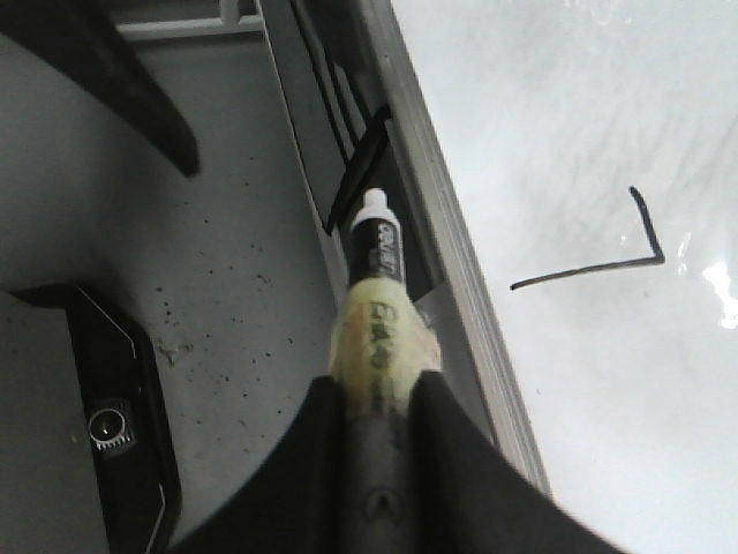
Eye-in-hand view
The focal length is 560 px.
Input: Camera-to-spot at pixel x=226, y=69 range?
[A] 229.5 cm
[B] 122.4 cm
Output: B
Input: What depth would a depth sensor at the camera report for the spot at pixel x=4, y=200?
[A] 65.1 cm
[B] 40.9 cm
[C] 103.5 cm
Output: C
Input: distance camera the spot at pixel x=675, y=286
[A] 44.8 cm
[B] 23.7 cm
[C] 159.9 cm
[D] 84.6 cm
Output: B
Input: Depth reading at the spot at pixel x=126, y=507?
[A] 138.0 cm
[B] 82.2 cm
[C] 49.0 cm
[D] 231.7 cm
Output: B
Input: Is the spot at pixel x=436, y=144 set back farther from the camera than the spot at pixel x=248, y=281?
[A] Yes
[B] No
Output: B
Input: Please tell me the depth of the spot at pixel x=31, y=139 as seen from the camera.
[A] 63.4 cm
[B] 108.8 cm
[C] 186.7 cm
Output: B
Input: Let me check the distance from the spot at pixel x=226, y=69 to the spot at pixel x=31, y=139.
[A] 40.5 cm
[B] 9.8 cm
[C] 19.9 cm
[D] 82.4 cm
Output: A
